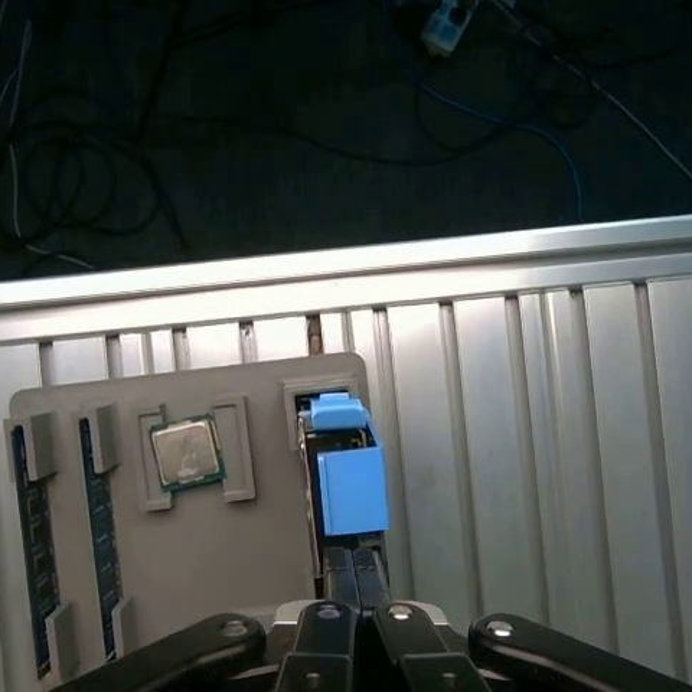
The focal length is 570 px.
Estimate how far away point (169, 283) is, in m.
0.338
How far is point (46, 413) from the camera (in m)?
0.325
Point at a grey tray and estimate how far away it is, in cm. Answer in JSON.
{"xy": [221, 578], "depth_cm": 32.9}
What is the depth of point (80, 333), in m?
0.338
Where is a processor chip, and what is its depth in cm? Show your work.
Location: (189, 451)
Opposite edges: (180, 421), (193, 484)
Apparent size = √((193 - 180)² + (484 - 421)²) = 64 px
True size ≈ 3.6 cm
Distance from the camera = focal length · true size / apparent size = 570 · 3.6 / 64 = 32.1 cm
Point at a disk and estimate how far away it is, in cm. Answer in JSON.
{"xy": [345, 483], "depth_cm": 17.9}
